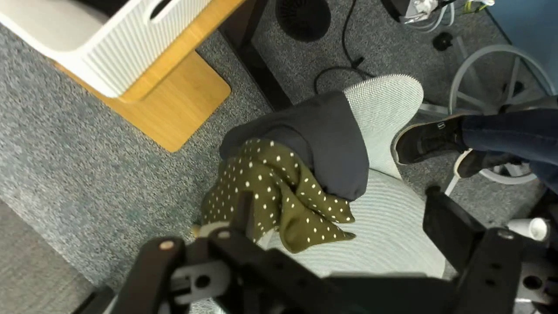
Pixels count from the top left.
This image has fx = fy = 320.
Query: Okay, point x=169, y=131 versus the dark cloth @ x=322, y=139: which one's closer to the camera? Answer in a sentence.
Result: Comparing point x=169, y=131 with the dark cloth @ x=322, y=139, the nearer to the camera is the dark cloth @ x=322, y=139.
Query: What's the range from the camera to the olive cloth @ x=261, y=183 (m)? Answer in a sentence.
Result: Looking through the camera, the olive cloth @ x=261, y=183 is about 0.312 meters away.
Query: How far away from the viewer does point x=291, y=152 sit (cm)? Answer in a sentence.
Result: In camera coordinates, point x=291, y=152 has a depth of 30.9 centimeters.
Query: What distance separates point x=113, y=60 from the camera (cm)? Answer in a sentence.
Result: The distance from the camera to point x=113, y=60 is 32.1 centimeters.
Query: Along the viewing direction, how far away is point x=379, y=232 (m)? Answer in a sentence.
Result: Seen from the camera, point x=379, y=232 lies at a depth of 0.713 meters.
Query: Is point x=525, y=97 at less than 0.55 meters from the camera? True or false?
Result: false
